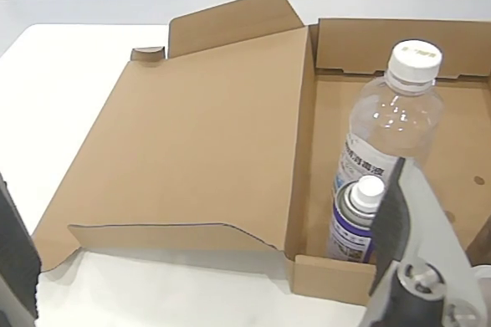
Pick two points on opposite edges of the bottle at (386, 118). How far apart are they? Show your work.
Actual size ≈ 5.6 cm
Edge pixels: (353, 107), (433, 134)
Size in pixels = √((433 − 353)² + (134 − 107)²) = 84 px
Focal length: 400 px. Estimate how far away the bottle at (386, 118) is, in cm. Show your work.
Depth = focal length × actual size ÷ size in pixels = 400 × 5.6 ÷ 84 = 26.7 cm
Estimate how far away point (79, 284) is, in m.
0.383
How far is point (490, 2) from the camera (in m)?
1.831
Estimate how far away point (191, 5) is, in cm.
222.5
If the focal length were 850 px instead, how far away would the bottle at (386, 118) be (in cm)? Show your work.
Depth = focal length × actual size ÷ size in pixels = 850 × 5.6 ÷ 84 = 56.7 cm
